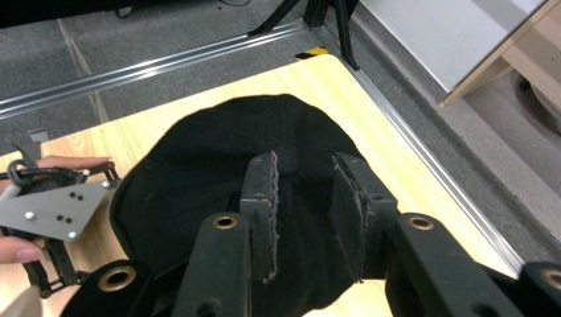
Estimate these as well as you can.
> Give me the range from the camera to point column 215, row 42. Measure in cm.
Roughly 139.7 centimeters.
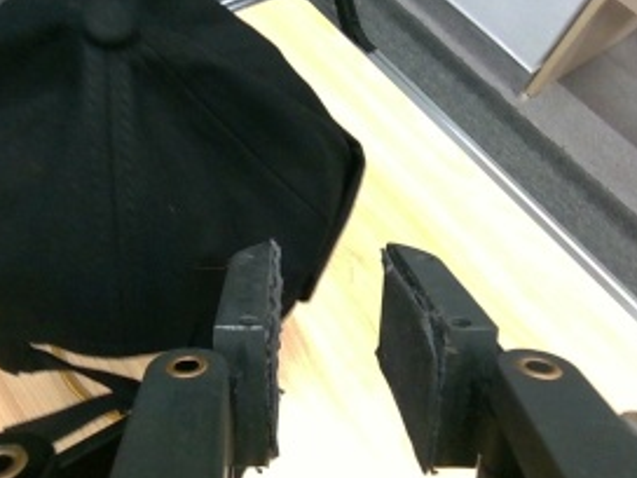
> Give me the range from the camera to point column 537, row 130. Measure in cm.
Roughly 145.8 centimeters.
